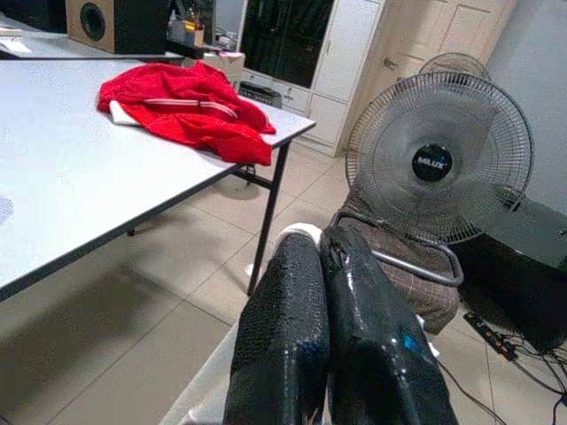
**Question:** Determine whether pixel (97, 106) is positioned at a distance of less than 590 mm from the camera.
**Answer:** No

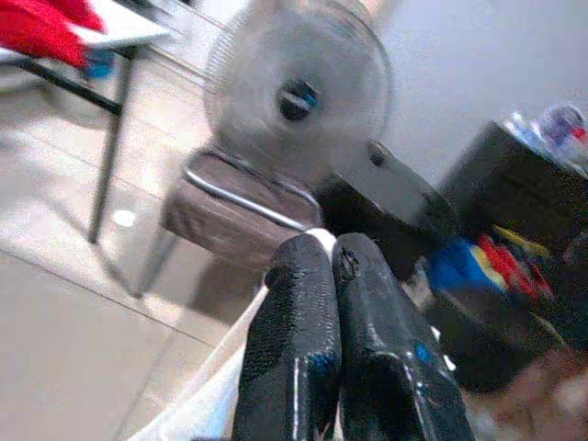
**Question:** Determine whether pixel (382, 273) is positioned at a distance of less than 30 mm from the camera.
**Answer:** No

